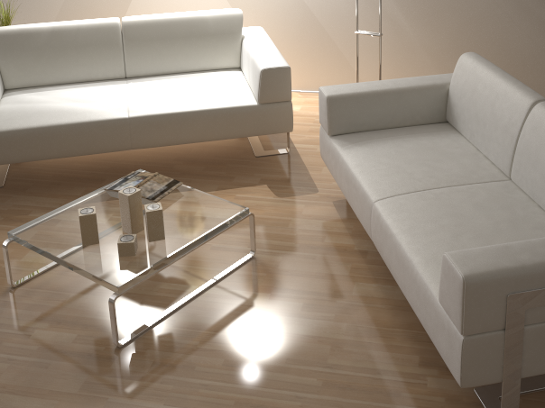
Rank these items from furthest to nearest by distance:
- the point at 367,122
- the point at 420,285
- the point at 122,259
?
the point at 367,122, the point at 122,259, the point at 420,285

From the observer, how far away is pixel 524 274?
2.41 m

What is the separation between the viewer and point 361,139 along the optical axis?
12.3 ft

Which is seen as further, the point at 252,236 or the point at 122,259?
the point at 252,236

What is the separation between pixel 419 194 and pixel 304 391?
89 cm

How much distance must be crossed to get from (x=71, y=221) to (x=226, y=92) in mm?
1297

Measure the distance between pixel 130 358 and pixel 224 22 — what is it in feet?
7.59

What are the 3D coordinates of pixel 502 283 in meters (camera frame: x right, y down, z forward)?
(0.68, 0.23, 2.41)

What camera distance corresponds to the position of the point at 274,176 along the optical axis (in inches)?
171

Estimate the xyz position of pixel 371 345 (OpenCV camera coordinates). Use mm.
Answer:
(367, 512, 3063)

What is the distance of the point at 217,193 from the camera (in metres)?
4.20

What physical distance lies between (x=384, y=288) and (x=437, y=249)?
1.80 feet

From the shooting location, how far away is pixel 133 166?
14.9 ft

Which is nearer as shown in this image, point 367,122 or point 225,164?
point 367,122

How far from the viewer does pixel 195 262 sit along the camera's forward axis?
3619 millimetres

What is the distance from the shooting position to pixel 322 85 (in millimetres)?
5451

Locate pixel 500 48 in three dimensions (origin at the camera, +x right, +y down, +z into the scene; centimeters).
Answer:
(149, -100, 502)

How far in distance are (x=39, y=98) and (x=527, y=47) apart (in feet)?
9.95

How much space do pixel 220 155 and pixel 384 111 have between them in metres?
1.16

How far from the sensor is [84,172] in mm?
4489

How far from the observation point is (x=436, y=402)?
2792 mm

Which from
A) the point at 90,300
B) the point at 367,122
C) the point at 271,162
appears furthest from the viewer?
the point at 271,162

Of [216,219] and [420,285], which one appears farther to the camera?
[216,219]
